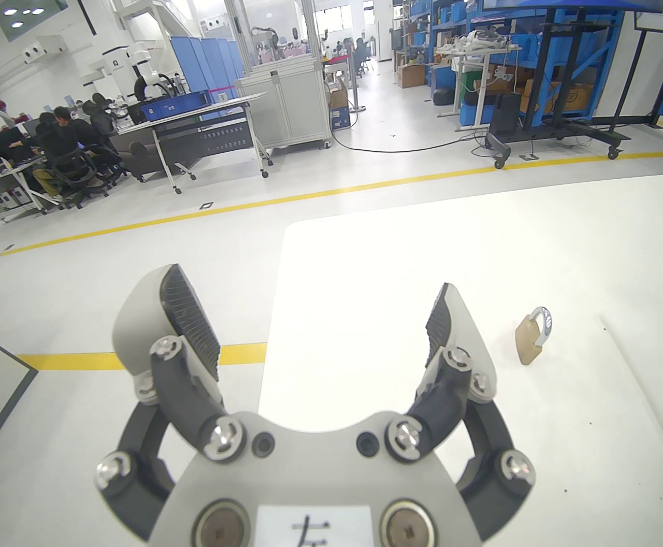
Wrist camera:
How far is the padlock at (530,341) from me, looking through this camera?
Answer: ~25cm.
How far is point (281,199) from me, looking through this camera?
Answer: ~219cm.
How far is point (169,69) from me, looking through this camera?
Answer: ~343cm.
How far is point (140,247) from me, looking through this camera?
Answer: ~199cm.
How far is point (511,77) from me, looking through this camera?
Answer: ~237cm.
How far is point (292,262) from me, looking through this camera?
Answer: ~44cm.
